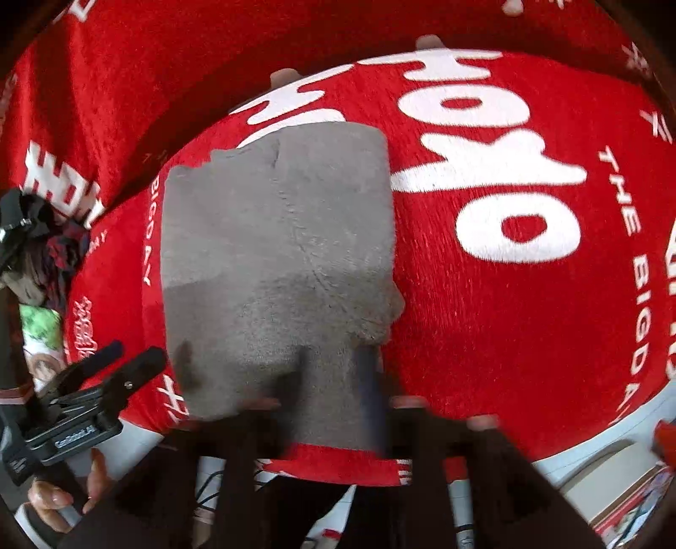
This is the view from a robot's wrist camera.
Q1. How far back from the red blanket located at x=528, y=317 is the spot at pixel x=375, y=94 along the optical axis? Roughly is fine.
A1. 6 centimeters

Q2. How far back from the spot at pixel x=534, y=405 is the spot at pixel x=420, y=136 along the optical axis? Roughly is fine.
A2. 5 centimeters

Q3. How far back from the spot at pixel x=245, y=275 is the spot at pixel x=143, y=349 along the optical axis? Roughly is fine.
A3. 17 centimeters

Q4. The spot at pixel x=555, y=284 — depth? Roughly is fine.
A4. 16 centimeters

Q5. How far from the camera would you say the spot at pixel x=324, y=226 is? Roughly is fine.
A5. 18 centimeters

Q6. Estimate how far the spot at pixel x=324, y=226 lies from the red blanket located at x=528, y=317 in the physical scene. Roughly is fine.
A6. 18 centimeters

